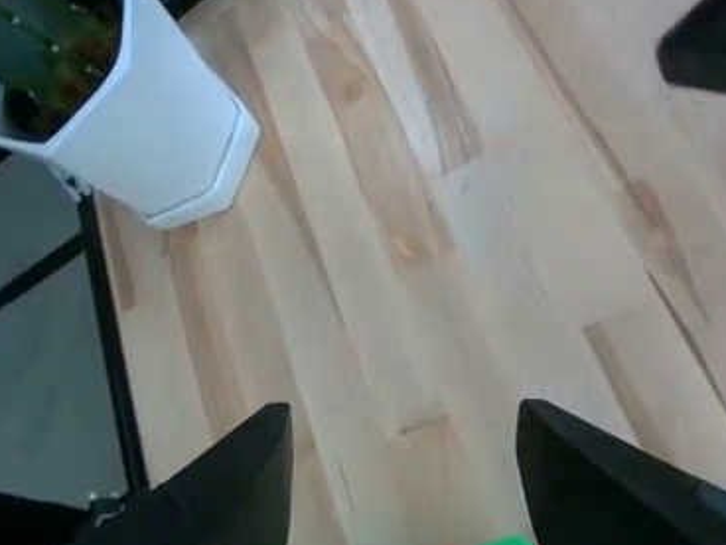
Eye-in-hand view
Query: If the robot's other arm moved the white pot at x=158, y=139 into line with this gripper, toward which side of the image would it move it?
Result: Right.
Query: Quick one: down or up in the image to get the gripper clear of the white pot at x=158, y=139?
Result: Down.
